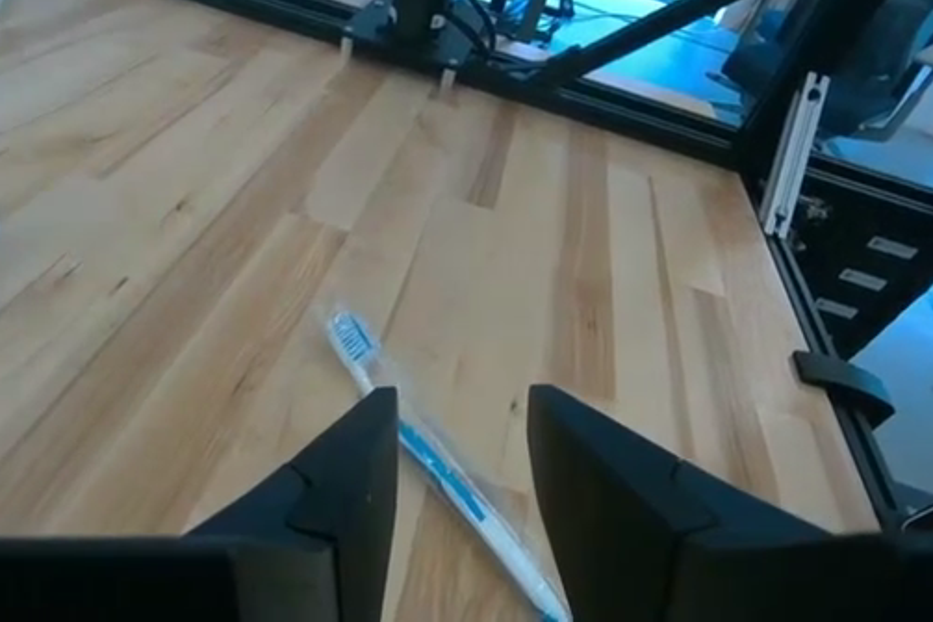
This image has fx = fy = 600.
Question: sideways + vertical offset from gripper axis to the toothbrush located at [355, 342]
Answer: Left 4.1 cm, down 7.4 cm.

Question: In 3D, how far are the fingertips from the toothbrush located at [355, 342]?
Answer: 20.5 cm.

